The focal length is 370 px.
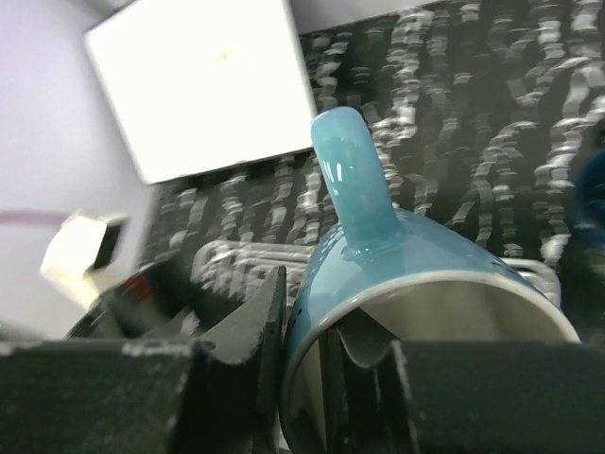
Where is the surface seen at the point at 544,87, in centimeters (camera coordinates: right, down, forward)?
(27.6, -16.6, 42.4)

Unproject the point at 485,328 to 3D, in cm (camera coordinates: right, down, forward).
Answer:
(6.5, 3.5, 13.3)

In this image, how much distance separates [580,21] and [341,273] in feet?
1.656

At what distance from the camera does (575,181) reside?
385 mm

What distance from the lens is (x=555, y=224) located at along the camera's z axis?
0.386 metres

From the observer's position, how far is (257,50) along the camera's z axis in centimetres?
53.0

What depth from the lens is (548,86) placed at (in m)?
0.422

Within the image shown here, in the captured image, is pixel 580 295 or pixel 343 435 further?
pixel 580 295

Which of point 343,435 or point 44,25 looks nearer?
point 343,435

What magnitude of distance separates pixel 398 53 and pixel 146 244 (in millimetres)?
589

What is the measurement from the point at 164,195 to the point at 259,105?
1.055 ft

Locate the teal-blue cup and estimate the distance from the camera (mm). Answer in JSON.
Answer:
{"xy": [425, 255], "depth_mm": 101}

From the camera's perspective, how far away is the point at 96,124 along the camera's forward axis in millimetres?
711

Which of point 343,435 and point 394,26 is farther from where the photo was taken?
point 394,26

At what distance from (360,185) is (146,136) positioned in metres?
0.685

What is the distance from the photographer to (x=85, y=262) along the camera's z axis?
25.8 cm

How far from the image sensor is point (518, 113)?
1.419 feet

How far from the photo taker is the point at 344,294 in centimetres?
9.6
